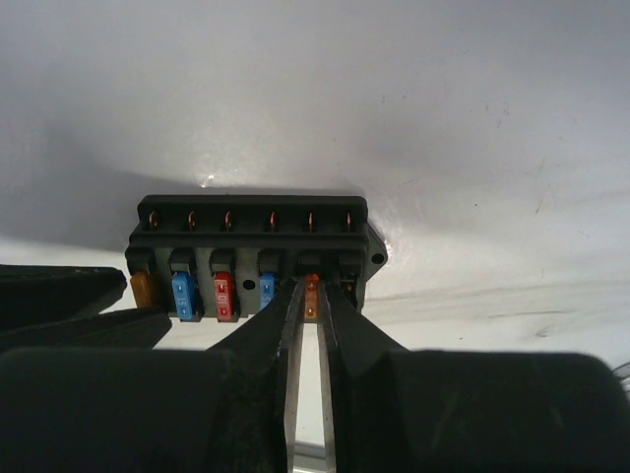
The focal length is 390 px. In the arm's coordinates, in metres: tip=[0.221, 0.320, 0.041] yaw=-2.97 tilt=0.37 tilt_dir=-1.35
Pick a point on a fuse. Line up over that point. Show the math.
Fuse: at (182, 283)
Going straight down, the gripper lands at: (303, 285)
Error right in the picture ~ -0.044 m
Error up in the picture ~ 0.004 m
Picture right, in the arm's axes = (cos(yaw), sin(yaw)) = (cos(-2.97), sin(-2.97)) = (-0.985, -0.171)
Picture up, in the arm's axes = (-sin(yaw), cos(yaw)) = (0.171, -0.985)
Move = error right * picture right + error up * picture up = -0.044 * (-0.985, -0.171) + 0.004 * (0.171, -0.985) = (0.044, 0.004) m
New position = tip + move = (0.221, 0.320) + (0.044, 0.004) = (0.265, 0.324) m
Distance to move = sqrt(0.044**2 + 0.004**2) = 0.044 m
Lined up to begin with (within 0.02 m)? 0.044 >= 0.02, so no
